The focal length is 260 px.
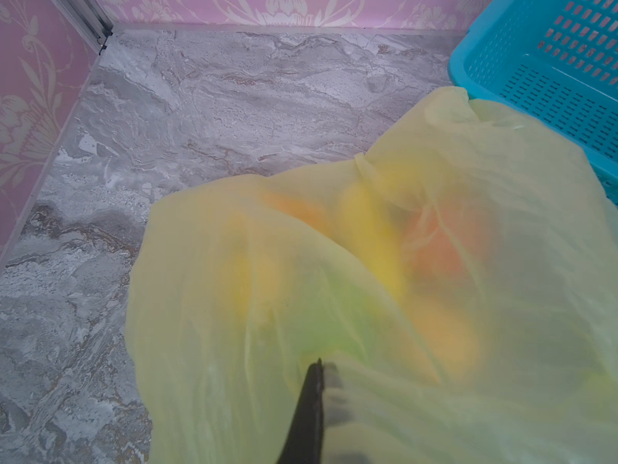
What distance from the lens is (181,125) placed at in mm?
352

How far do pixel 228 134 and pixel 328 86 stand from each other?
0.492ft

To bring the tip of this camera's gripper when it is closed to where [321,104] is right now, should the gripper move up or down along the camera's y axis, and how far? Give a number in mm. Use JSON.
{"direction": "up", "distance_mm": 209}

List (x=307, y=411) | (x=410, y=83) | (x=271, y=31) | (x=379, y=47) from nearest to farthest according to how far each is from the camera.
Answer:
(x=307, y=411)
(x=410, y=83)
(x=379, y=47)
(x=271, y=31)

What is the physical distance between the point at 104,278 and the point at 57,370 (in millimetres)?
85

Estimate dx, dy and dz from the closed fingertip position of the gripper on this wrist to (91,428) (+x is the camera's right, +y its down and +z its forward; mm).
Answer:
(-200, 116, 154)

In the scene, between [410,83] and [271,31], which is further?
[271,31]

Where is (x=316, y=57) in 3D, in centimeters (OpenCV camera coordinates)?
(1.1, -23.7, 37.5)

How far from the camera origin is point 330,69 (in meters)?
0.366

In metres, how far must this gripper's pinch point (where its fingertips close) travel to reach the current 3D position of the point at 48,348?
0.323

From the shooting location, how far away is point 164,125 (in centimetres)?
35.5

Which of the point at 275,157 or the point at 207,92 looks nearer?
the point at 275,157

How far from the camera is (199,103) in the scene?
1.189 feet

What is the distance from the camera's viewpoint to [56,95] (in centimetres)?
41.6

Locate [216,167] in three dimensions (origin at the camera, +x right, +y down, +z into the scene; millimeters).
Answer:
(-113, -75, 327)

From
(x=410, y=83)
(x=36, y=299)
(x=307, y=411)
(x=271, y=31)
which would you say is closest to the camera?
(x=307, y=411)

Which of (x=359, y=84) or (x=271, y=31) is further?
(x=271, y=31)

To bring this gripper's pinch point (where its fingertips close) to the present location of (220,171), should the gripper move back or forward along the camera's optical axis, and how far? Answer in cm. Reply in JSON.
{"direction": "forward", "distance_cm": 22.9}

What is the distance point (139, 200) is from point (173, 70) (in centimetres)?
19.5

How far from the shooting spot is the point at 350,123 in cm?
33.3

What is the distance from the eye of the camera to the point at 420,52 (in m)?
0.365

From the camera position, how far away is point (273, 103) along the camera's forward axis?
0.353 metres

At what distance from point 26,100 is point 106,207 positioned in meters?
0.215

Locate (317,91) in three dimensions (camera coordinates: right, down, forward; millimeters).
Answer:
(12, -181, 354)

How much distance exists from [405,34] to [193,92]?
0.319m

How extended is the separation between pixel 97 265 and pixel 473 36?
0.437 meters

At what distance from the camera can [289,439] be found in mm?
64
